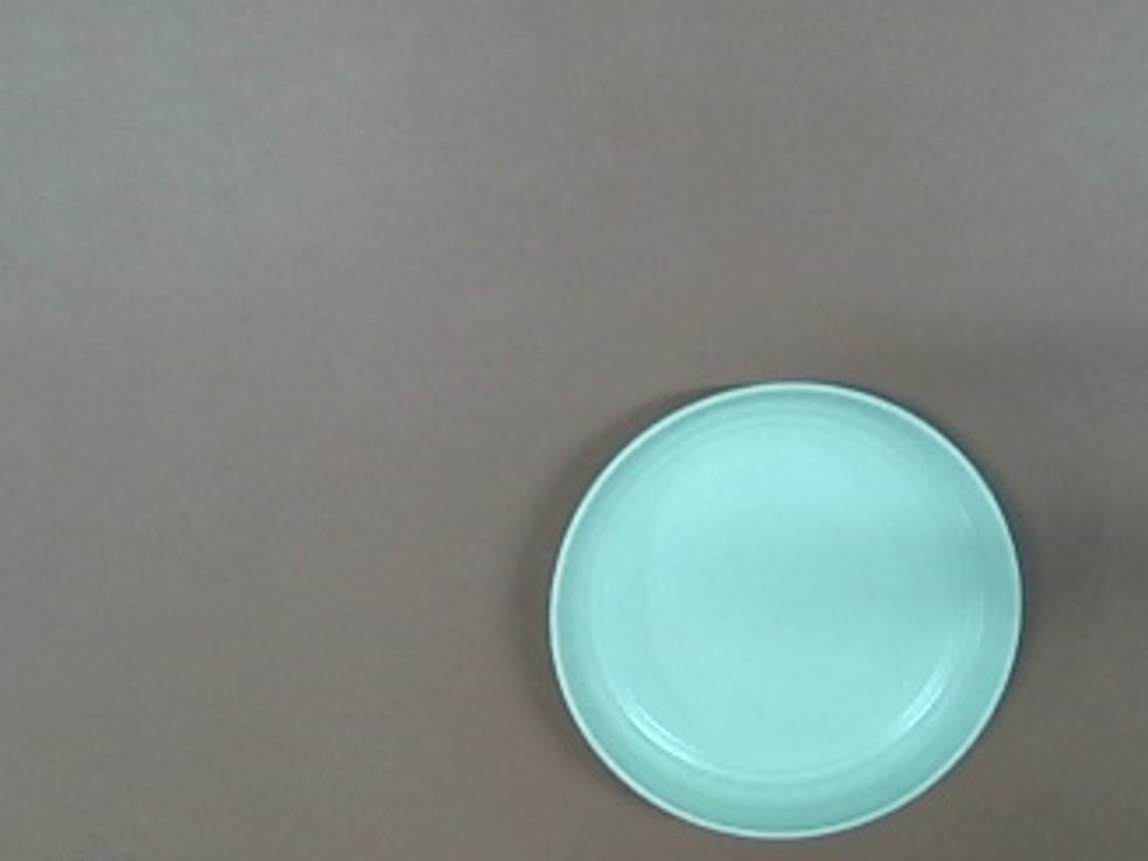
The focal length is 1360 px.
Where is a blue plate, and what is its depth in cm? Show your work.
Pixel: (792, 568)
Edges: (551, 610), (1020, 610)
Apparent size = 1020 − 551 = 469 px
Real size ≈ 19.9 cm
Distance from the camera = focal length × real size / apparent size = 1360 × 19.9 / 469 = 57.7 cm
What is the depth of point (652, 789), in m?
0.59
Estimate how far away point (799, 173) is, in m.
0.57
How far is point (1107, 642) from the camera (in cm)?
60.7
